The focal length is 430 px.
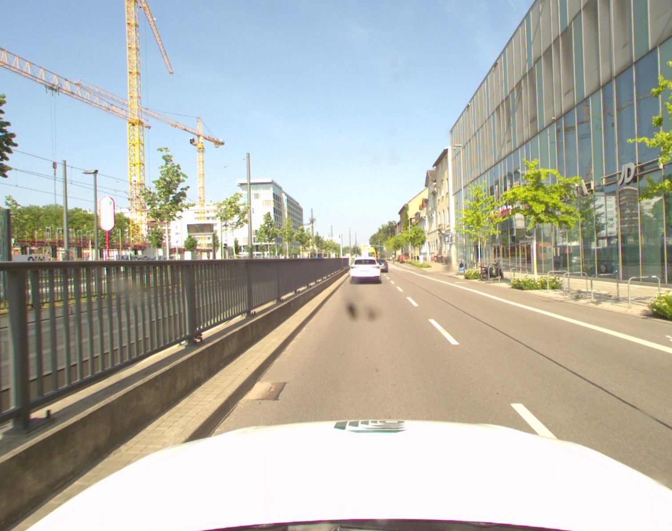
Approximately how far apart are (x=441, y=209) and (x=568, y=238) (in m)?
39.5

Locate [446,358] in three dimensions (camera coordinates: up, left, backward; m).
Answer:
(-1.36, -1.63, -6.26)

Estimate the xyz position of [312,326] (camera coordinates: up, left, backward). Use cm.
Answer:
(-132, 49, -960)

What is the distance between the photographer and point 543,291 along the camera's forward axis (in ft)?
56.3

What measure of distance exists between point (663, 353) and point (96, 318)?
289 inches

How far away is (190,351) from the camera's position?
473cm

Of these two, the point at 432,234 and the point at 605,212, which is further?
the point at 432,234

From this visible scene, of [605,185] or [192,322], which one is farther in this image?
[605,185]

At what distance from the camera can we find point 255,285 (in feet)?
26.9

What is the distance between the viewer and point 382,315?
11.2m

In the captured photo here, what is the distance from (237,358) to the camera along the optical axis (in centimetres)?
604

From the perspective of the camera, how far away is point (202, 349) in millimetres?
5046

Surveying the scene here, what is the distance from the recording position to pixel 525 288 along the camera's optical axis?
61.0 ft

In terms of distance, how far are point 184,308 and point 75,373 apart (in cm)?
191

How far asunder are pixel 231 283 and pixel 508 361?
424 cm

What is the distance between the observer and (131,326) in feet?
13.1

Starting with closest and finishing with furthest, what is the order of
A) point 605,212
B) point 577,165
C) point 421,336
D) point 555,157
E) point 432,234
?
point 421,336, point 577,165, point 555,157, point 605,212, point 432,234

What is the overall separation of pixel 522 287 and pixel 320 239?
205 feet

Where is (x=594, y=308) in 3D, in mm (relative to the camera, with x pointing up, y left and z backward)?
(-1206, -7311, -11715)

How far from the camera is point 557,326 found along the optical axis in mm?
8848

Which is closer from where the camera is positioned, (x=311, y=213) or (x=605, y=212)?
(x=605, y=212)

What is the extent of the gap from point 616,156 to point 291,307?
652 inches

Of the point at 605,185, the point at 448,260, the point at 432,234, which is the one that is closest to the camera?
the point at 605,185
